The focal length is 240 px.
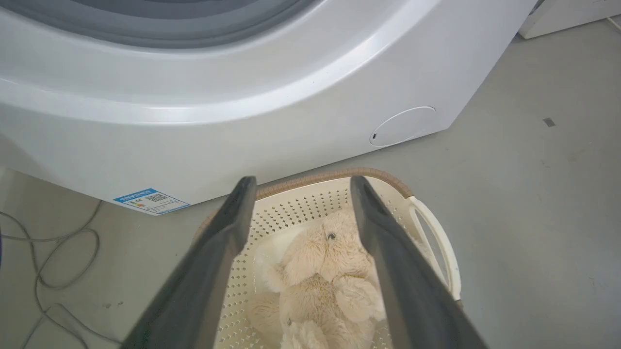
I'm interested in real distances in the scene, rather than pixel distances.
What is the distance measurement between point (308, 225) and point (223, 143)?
0.714 feet

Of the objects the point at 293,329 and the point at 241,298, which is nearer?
the point at 293,329

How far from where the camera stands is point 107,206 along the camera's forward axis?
21.21 inches

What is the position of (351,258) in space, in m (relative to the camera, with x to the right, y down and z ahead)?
(0.054, 0.110, 0.291)

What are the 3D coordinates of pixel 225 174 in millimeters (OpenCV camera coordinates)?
(-135, 8, 387)

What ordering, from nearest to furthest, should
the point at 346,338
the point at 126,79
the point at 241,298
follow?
the point at 126,79
the point at 346,338
the point at 241,298

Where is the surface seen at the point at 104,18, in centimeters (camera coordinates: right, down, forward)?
(-15.6, -11.6, 17.1)

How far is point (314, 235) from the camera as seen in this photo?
1.051 feet

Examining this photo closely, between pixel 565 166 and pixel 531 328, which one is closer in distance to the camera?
pixel 531 328

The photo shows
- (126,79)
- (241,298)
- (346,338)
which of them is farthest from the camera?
(241,298)

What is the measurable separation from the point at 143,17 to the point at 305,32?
136 mm

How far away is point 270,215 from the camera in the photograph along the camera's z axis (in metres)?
0.379

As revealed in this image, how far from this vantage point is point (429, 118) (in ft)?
1.294

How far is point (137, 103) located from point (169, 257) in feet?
1.148

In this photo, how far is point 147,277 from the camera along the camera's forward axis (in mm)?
461

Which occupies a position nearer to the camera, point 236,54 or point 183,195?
point 236,54

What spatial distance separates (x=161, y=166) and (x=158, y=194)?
0.324 ft

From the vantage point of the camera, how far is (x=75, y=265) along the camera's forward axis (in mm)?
493

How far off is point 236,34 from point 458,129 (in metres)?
0.467

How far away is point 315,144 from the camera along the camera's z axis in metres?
0.374

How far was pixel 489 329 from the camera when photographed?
13.58 inches

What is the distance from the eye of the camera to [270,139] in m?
0.330

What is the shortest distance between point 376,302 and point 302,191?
163mm
